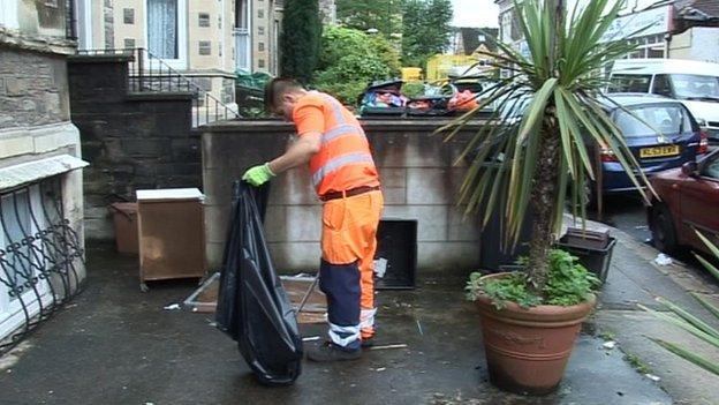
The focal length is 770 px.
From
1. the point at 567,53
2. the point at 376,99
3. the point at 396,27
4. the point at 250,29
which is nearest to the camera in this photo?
the point at 567,53

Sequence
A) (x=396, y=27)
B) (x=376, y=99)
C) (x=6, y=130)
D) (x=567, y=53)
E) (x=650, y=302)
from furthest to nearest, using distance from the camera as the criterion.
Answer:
1. (x=396, y=27)
2. (x=376, y=99)
3. (x=650, y=302)
4. (x=6, y=130)
5. (x=567, y=53)

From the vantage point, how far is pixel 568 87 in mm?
4289

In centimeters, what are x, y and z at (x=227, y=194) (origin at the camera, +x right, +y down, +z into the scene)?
(-116, -7, 680)

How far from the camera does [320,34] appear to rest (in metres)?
24.8

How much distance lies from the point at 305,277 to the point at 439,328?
1.66m

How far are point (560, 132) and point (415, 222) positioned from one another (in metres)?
2.51

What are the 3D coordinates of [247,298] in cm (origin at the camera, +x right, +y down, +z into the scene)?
(-63, 54, 438)

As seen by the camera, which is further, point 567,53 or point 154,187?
point 154,187

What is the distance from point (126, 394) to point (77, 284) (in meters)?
2.25

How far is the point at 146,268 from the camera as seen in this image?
21.1 ft

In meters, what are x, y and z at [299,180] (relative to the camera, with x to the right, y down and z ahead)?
(-0.53, -0.19, 6.78)

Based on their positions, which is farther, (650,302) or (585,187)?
(650,302)

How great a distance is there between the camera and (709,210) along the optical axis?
7801 millimetres

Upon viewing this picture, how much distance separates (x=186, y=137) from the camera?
8.17 meters

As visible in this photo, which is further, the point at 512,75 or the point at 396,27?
the point at 396,27

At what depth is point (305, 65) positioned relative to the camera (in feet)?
75.7

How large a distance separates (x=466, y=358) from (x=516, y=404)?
74 centimetres

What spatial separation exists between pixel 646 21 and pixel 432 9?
129 ft

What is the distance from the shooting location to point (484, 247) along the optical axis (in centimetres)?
680

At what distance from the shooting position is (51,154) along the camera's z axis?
19.0 feet

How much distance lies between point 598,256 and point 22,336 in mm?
4452

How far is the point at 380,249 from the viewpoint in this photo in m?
6.64
